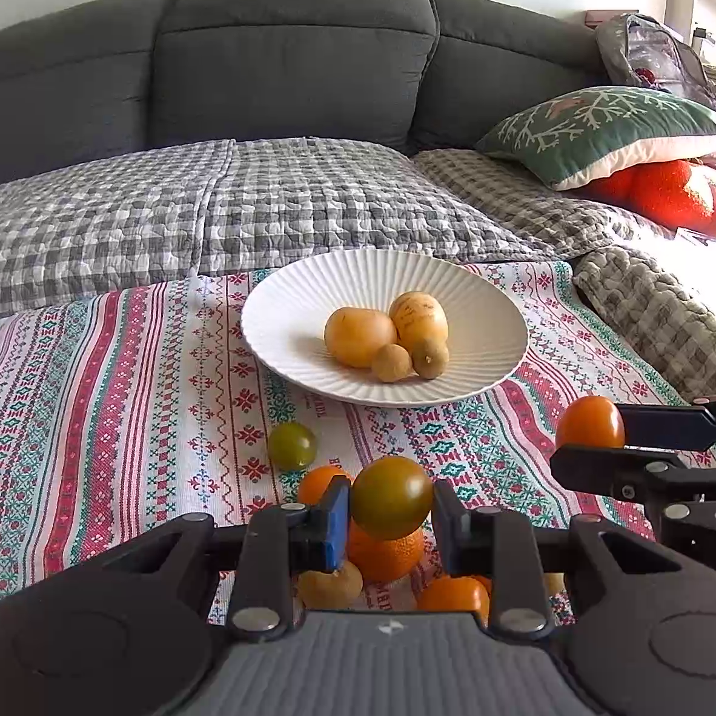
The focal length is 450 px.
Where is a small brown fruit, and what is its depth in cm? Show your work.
Pixel: (428, 356)
Edges: (430, 338), (430, 378)
Size in the image = 378 - 338 = 40 px
True size ~ 2.7 cm
Distance from the camera = focal length * true size / size in the image = 450 * 2.7 / 40 = 30.4 cm
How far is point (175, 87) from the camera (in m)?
0.691
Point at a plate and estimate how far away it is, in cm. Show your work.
Pixel: (287, 312)
Edges: (242, 314), (527, 341)
Size in the image = sqrt((527 - 242)**2 + (341 - 314)**2) = 286 px
True size ~ 20.7 cm
Distance from the camera = focal length * true size / size in the image = 450 * 20.7 / 286 = 32.6 cm
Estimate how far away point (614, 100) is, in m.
0.517
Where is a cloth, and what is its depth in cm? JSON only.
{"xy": [71, 427], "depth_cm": 25.1}
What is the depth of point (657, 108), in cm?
48.9
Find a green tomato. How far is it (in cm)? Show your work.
Pixel: (290, 441)
Edges: (267, 449), (316, 442)
Size in the image = sqrt((316 - 267)**2 + (449 - 442)**2) = 49 px
True size ~ 2.9 cm
Distance from the camera = focal length * true size / size in the image = 450 * 2.9 / 49 = 26.6 cm
